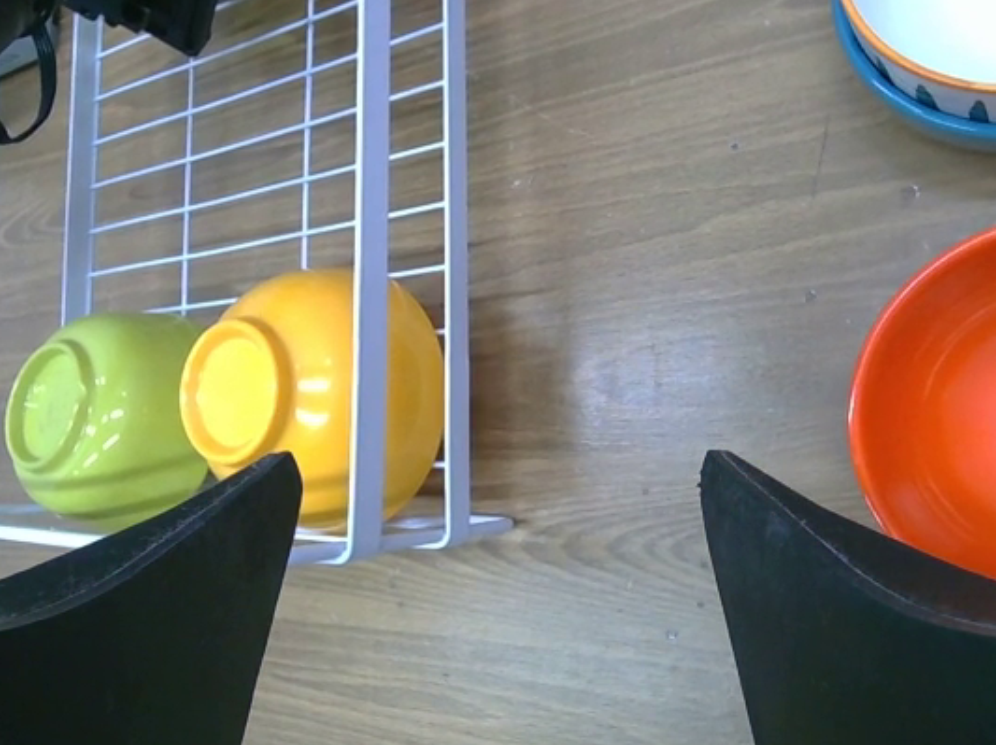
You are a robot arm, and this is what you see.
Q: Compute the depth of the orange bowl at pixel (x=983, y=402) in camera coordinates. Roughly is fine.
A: 0.22 m.
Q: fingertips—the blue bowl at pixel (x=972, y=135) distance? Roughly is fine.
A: 0.17 m.
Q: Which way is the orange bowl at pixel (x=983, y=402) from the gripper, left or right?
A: Right.
